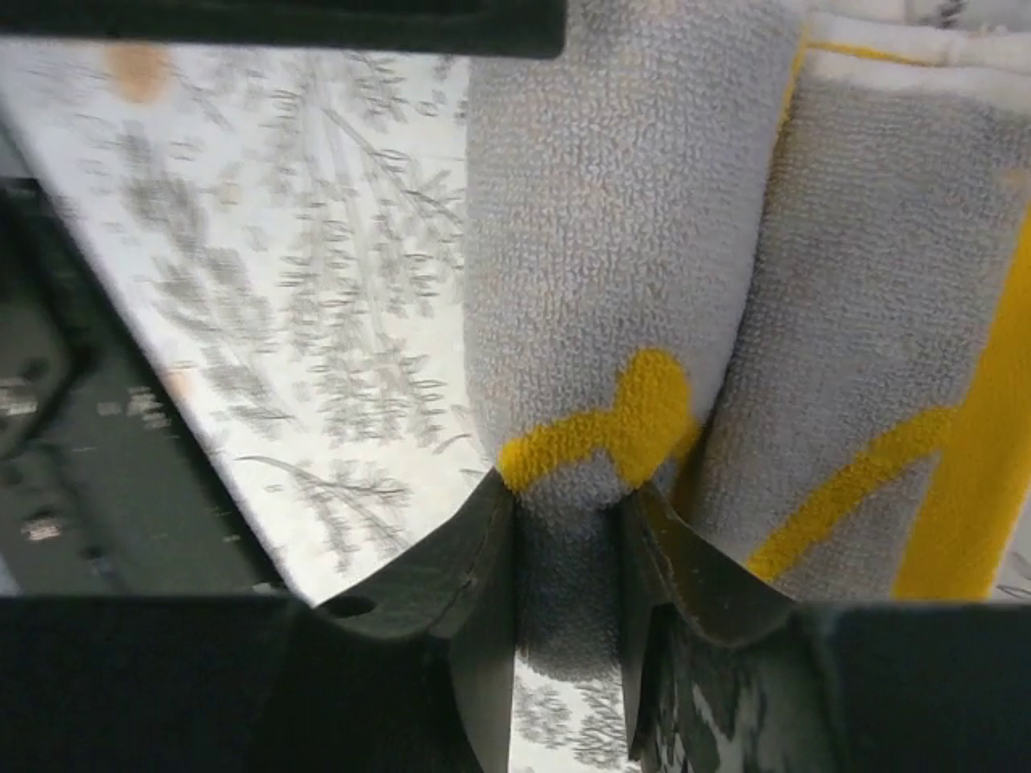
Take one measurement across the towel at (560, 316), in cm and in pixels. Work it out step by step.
Real span ≈ 4.7 cm
Edges: (466, 298), (730, 350)
Apparent span = √((730 − 466)² + (350 − 298)²) = 269 px
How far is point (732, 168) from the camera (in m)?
0.111
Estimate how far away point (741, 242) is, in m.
0.117
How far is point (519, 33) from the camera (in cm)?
7.8
